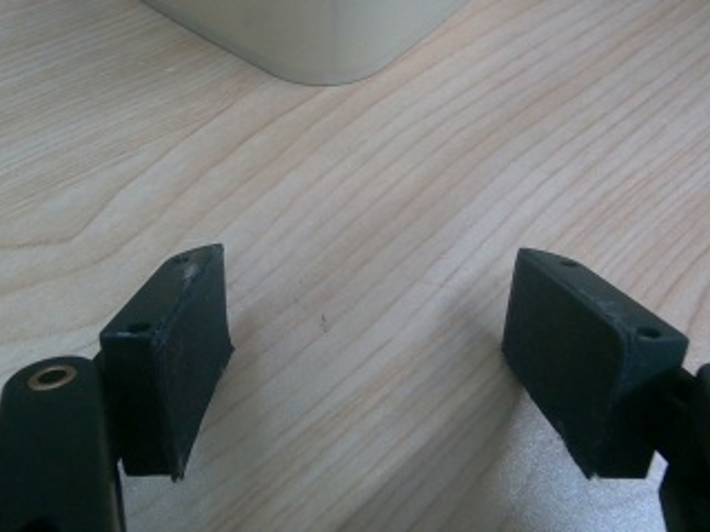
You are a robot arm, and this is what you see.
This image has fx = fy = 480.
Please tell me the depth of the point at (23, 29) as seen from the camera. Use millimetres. 152 mm
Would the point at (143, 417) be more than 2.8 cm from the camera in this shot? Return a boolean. true
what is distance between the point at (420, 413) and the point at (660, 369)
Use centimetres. 4.6 cm
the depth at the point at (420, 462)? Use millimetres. 96 mm
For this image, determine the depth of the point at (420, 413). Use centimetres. 10.1 cm
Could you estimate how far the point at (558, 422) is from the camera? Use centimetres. 8.0 cm
